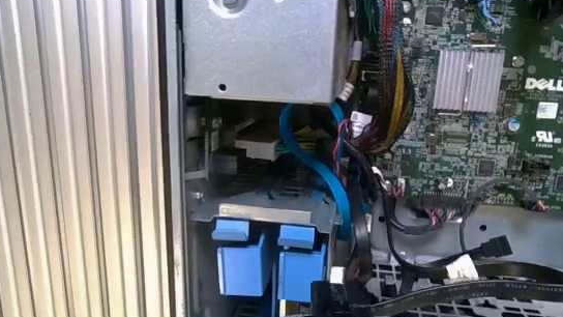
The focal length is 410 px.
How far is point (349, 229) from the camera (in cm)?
23.3
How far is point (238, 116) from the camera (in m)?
0.223
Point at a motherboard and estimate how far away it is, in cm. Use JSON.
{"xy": [519, 5], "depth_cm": 27.4}
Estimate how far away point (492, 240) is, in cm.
29.0
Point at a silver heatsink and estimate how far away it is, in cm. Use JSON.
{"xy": [468, 73], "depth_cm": 28.2}
